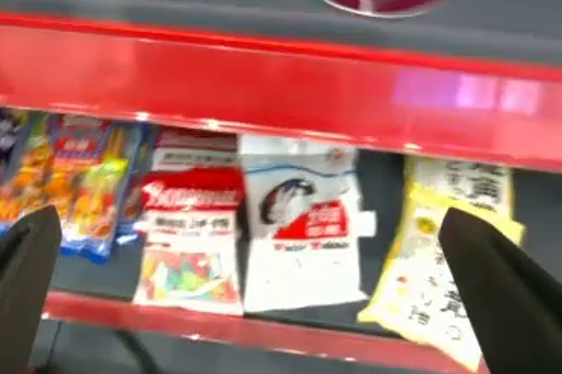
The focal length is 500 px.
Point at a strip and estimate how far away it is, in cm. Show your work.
Location: (181, 67)
Opposite edges: (207, 127), (217, 34)
Apparent size = sqrt((217 - 207)**2 + (127 - 34)**2) = 94 px
True size ~ 3.7 cm
Depth = focal length * true size / apparent size = 500 * 3.7 / 94 = 19.7 cm
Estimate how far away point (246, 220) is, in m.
0.60
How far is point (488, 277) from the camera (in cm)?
10.3
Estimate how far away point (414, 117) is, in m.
0.20
